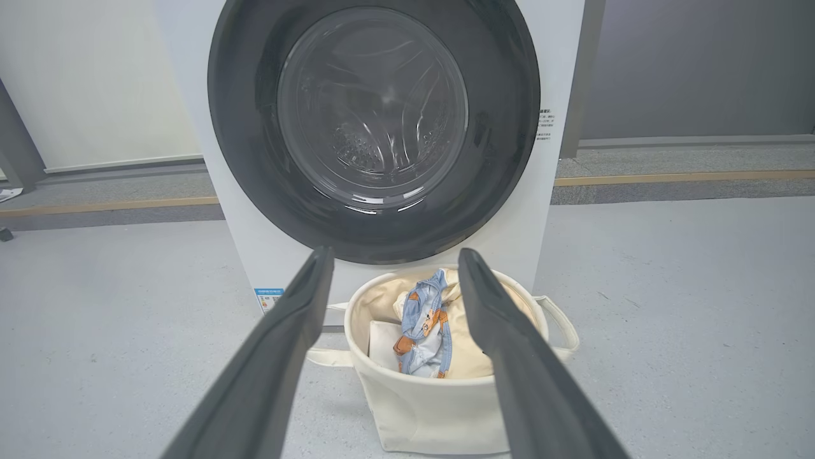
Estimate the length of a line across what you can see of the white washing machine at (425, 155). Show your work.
True size ≈ 59.9 cm
Edge pixels: (204, 155), (558, 155)
Size in pixels = 558 - 204 = 354 px
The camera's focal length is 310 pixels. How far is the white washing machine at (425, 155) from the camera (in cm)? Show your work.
Distance = focal length · true size / size in pixels = 310 · 59.9 / 354 = 52.5 cm
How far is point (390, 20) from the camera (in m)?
0.429
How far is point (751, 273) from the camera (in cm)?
84.4
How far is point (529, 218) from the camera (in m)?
0.574
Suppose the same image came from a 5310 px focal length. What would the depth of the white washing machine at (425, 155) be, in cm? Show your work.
Distance = focal length · true size / size in pixels = 5310 · 59.9 / 354 = 898.5 cm
